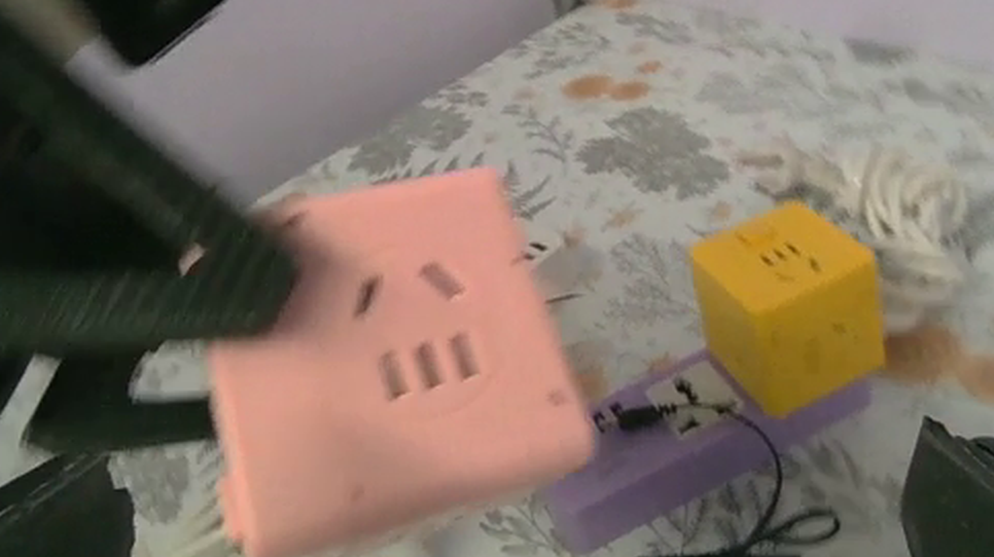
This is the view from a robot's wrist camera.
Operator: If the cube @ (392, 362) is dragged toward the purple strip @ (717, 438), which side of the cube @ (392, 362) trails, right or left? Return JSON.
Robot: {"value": "left"}
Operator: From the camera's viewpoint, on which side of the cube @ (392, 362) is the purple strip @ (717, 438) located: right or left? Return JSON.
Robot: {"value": "right"}
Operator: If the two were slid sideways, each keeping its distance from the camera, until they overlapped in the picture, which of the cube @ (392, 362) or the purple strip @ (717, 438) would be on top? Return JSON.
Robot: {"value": "the cube"}
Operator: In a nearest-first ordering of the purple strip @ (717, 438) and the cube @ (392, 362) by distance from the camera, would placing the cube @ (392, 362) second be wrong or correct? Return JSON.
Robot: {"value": "wrong"}
